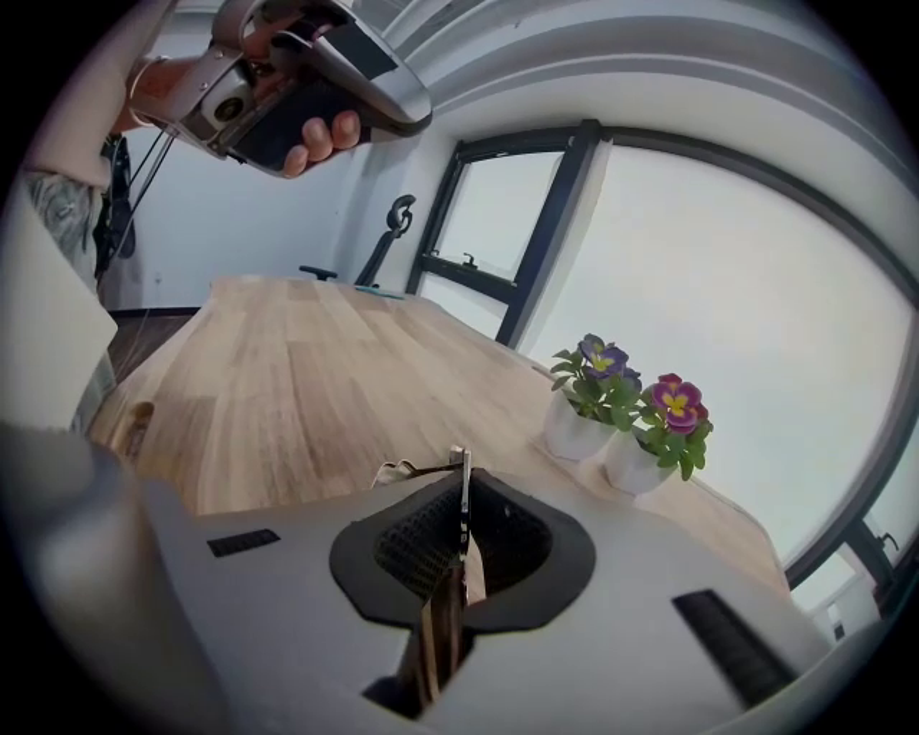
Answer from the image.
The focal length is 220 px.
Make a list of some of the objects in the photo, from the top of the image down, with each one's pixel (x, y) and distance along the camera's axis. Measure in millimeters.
1. black office chair: [398, 220], 902 mm
2. potted purple pansy: [595, 389], 197 mm

